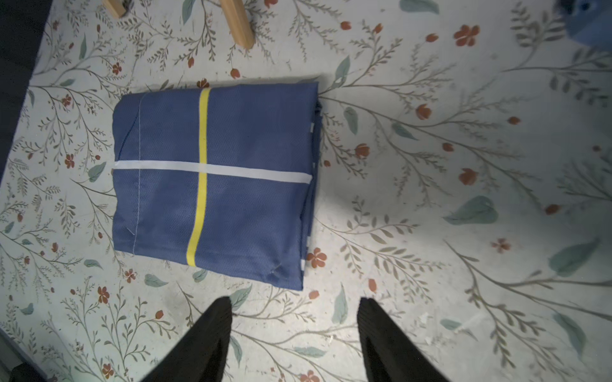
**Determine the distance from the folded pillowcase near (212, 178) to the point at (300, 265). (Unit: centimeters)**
10.7

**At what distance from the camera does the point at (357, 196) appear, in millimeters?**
180

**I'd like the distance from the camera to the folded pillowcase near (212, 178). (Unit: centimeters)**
19.7

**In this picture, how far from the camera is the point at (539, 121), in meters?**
0.150

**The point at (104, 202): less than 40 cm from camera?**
yes

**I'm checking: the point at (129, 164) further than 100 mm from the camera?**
yes

